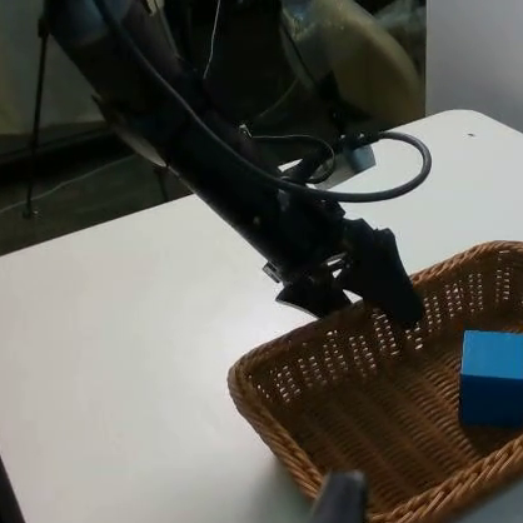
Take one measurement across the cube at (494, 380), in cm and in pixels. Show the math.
Real size ≈ 7.1 cm
Edges: (493, 425), (497, 331)
Apparent size = √((497 - 493)² + (425 - 331)²) = 94 px
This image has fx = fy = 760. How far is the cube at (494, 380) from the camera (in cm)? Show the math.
Distance from the camera = focal length × real size / apparent size = 760 × 7.1 / 94 = 57.4 cm
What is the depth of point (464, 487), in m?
0.47
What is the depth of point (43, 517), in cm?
54.6
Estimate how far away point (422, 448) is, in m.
0.57
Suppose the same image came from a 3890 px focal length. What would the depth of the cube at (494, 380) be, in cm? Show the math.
Distance from the camera = focal length × real size / apparent size = 3890 × 7.1 / 94 = 293.8 cm
